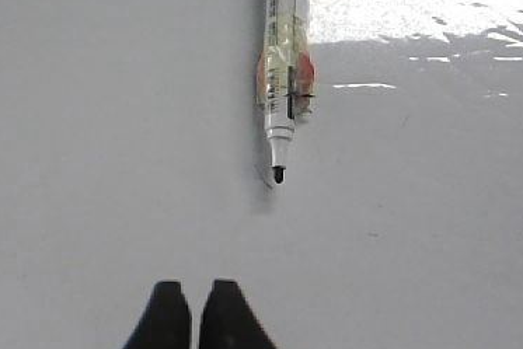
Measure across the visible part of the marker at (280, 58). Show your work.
Physical size ≈ 2.8 cm
Edges: (258, 58), (310, 58)
Apparent size = 310 − 258 = 52 px
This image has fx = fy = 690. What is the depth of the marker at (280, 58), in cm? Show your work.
Depth = focal length × physical size ÷ apparent size = 690 × 2.8 ÷ 52 = 37.2 cm
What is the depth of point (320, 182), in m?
0.343
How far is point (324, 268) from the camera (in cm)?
32.6
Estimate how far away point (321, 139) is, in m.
0.352
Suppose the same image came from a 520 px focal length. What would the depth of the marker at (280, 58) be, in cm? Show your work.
Depth = focal length × physical size ÷ apparent size = 520 × 2.8 ÷ 52 = 28.0 cm
